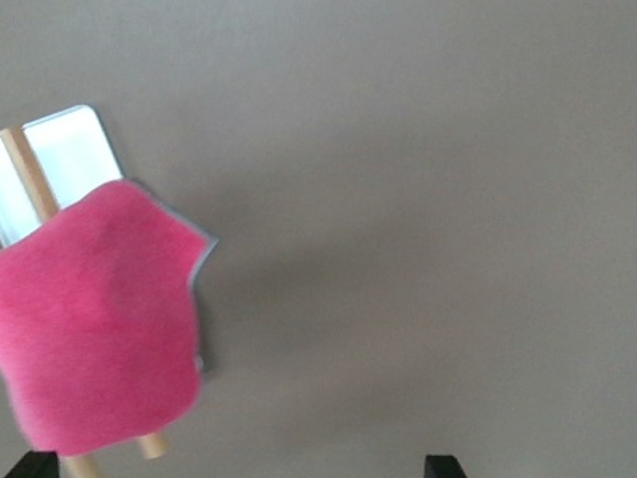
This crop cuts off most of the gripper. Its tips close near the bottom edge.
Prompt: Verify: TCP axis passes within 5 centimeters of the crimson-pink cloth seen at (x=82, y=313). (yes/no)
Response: no

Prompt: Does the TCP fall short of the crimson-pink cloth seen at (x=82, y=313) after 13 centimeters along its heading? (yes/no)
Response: yes

